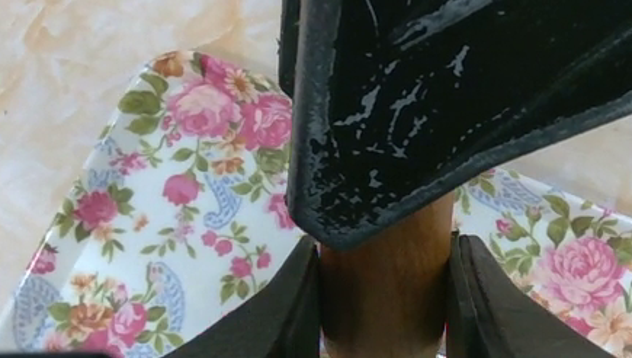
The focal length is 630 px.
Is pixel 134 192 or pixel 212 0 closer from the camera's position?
pixel 134 192

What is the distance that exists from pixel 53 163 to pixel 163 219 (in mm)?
63

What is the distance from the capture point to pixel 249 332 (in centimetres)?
9.0

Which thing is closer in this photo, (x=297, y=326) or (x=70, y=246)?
(x=297, y=326)

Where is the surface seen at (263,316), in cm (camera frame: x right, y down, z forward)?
(-0.7, 2.1, 9.6)

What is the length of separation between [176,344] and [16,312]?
0.07 meters

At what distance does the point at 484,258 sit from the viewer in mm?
123

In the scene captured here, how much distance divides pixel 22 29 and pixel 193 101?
0.10 meters

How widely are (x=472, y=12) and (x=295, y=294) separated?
0.06 m

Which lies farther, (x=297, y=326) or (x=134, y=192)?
(x=134, y=192)

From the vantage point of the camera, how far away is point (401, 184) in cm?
9.0

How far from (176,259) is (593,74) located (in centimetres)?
22.5

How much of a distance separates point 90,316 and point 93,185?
55 mm

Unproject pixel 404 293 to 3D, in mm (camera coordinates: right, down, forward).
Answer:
(17, 22, 121)

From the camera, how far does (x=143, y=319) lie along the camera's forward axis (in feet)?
0.89

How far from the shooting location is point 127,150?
0.29 m

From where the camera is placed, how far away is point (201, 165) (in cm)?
28.5

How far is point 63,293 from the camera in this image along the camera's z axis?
0.28 metres

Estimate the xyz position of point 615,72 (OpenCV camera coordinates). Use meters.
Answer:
(0.038, -0.013, 0.075)

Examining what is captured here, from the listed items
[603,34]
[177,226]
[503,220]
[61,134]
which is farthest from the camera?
[61,134]

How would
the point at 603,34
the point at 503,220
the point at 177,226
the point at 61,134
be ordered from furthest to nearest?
the point at 61,134
the point at 177,226
the point at 503,220
the point at 603,34

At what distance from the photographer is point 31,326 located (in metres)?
0.28

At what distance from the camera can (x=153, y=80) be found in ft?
0.95
